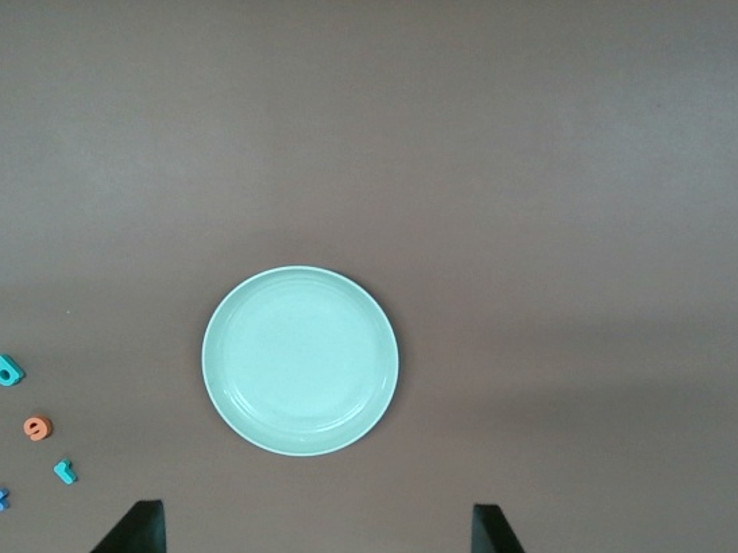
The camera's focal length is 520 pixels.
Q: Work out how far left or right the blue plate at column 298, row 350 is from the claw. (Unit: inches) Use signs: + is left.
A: 1.9
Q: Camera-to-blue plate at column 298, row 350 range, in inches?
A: 21.4
